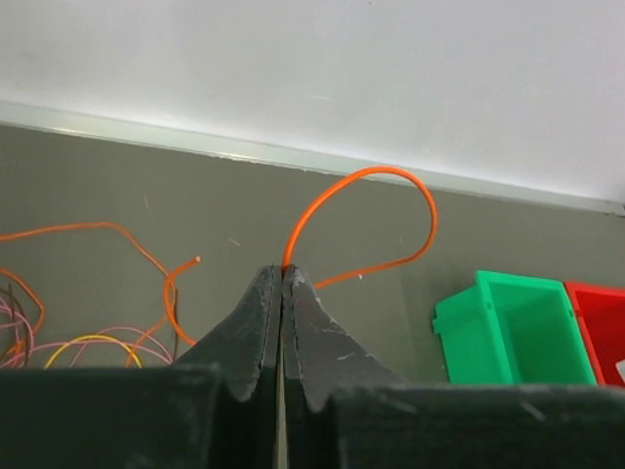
Q1. Estimate the extra distance from the camera to the surface at column 531, row 209 compared with the surface at column 276, row 14. I need it in inches. A rough figure will do. Digits only.
A1. 12

Q2. Estimate the extra distance from the camera to the surface at column 47, row 89 compared with the surface at column 319, row 333. I need it in inches. A rough figure will do. Digits only.
A2. 14

Q3. Let me know the depth of the surface at column 186, row 96. I need it in inches. A rough figure will do. Digits only.
A3. 19

Q4. what depth is the surface at column 89, row 138 at
I need it in inches. A rough figure will do. Digits only.
A4. 18

Q5. Say the depth of the surface at column 489, row 12. I need it in inches. A rough figure will do. Digits only.
A5. 18

Q6. Compute the norm of the vector from the surface at column 47, row 89 to the surface at column 531, row 209. I need it in inches. A rough figure will do. Digits only.
A6. 24

Q7. Measure how far the surface at column 89, row 138 and the surface at column 186, row 96 are from each other. I need it in inches. A rough figure will do. Digits only.
A7. 4

Q8. How far off is the surface at column 319, row 333 from the surface at column 276, row 14, in inches? A rough figure will do. Digits only.
A8. 15

